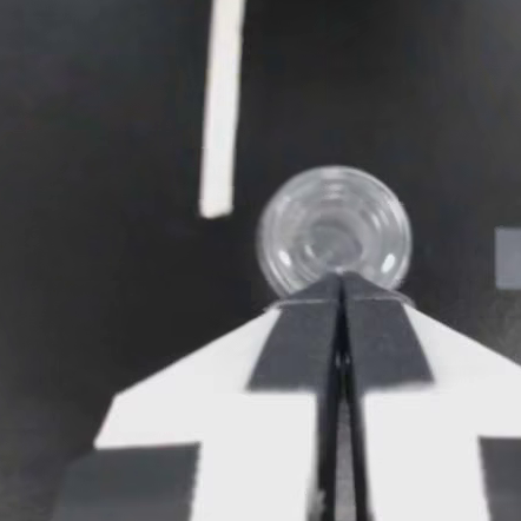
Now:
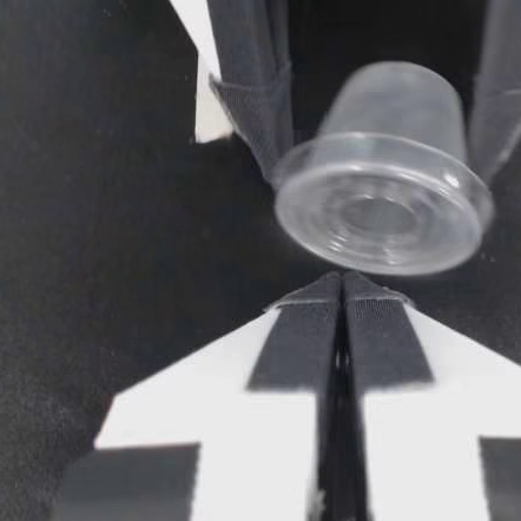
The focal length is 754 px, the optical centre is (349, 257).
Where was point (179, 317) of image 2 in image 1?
[185, 342]
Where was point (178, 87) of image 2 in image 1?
[185, 174]
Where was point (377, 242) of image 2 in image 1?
hidden
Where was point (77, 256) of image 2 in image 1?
[110, 297]
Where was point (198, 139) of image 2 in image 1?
[200, 212]
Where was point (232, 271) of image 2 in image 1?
[224, 309]
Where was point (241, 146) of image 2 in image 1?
[230, 217]
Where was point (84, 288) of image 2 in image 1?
[115, 320]
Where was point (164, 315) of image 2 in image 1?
[173, 340]
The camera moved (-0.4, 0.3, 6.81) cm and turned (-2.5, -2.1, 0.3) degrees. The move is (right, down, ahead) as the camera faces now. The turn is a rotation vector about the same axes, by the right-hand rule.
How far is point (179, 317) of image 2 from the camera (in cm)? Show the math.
Same point in image 1: (185, 342)
Lens distortion: small
With the camera's turn undone = (185, 342) rotated by (2.5, 2.1, -0.3) degrees = (215, 309)
Disparity in x = 215 - 179 = 36 px
Pixels from centre = 215 - 349 = -134 px
Depth = (focal length * move right - pixels from centre * move ahead) / disparity = (754 * (-0.4) - (-134) * 6.81) / 36 = (-301.6 - (-912.54)) / 36 = 610.94 / 36 = 17.0 cm
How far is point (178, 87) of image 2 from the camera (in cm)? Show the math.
Same point in image 1: (185, 174)
Lens distortion: small
With the camera's turn undone = (185, 174) rotated by (2.5, 2.1, -0.3) degrees = (212, 142)
Disparity in y = 142 - 87 = 55 px
Pixels from centre = 142 - 257 = -115 px
Depth = (focal length * move down - pixels from centre * move ahead) / disparity = (754 * 0.3 - (-115) * 6.81) / 55 = (226.2 - (-783.15)) / 55 = 1009.35 / 55 = 18.4 cm
